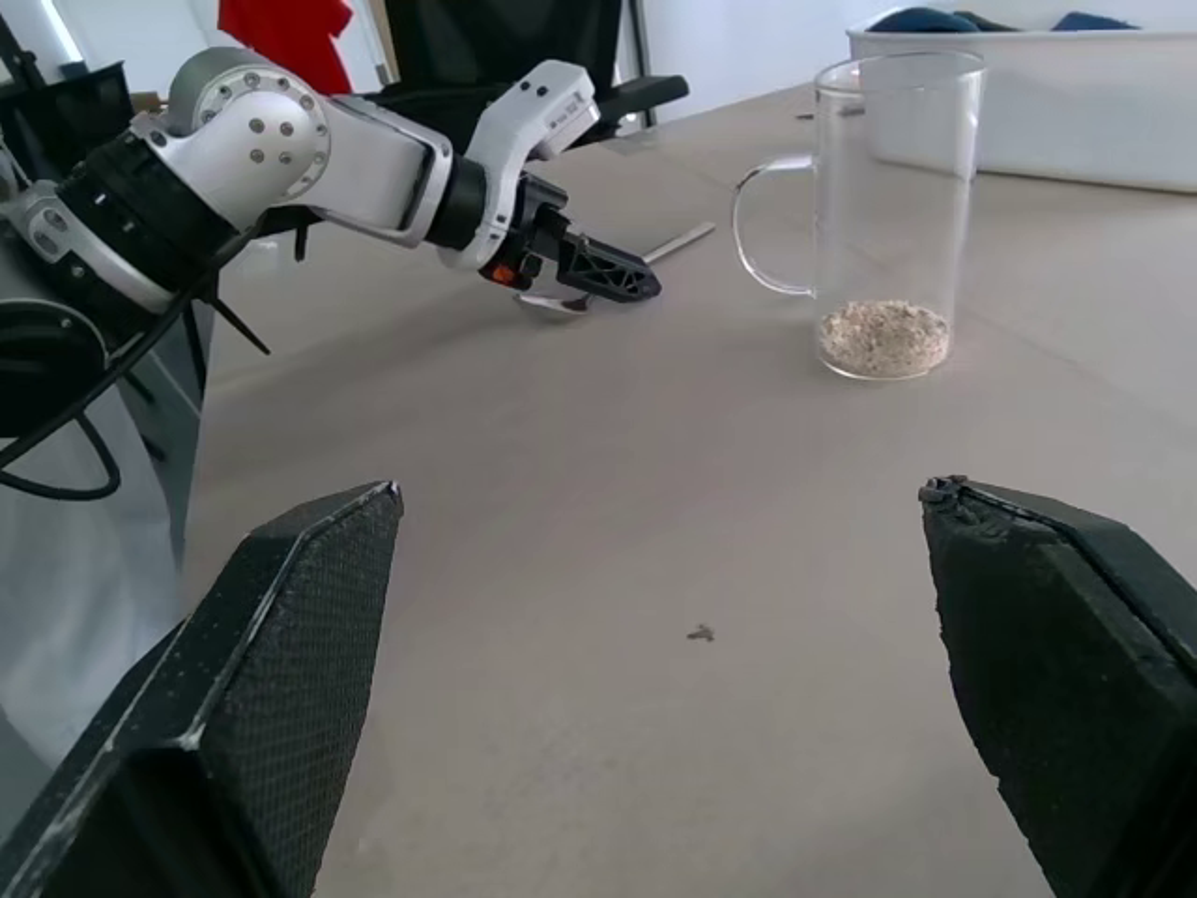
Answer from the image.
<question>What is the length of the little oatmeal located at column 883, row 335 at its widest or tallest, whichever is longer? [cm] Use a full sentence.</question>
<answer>The actual length of the little oatmeal located at column 883, row 335 is close to 5.2 centimeters.</answer>
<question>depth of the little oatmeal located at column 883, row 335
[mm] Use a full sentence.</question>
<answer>The camera is separated from the little oatmeal located at column 883, row 335 by 303 millimeters.</answer>
